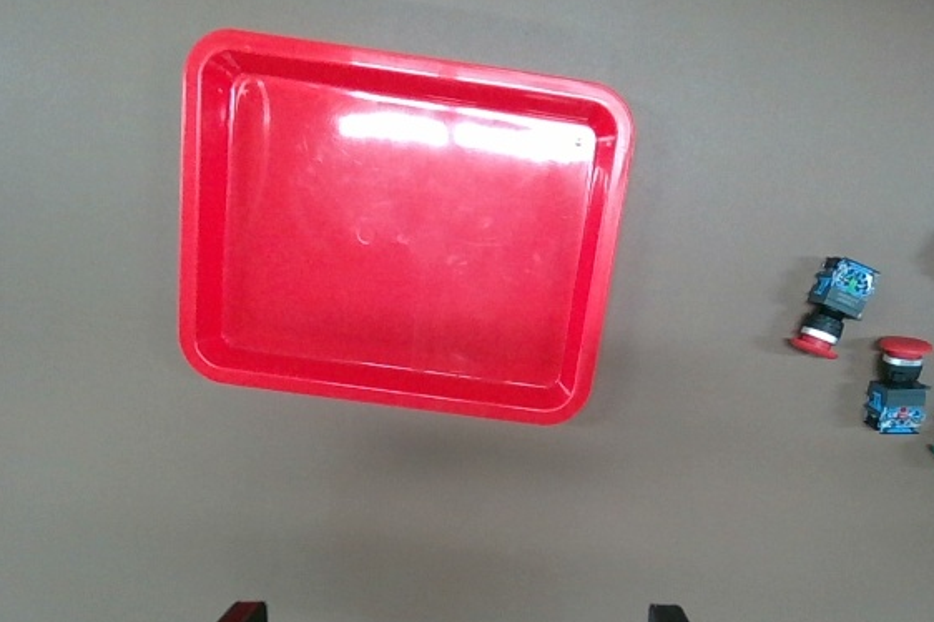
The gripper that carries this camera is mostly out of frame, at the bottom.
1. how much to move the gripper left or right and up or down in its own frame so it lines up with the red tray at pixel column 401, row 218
The gripper should go 7.0 centimetres to the left and 15.6 centimetres up.
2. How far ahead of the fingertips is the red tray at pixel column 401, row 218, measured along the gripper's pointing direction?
36.6 centimetres more.
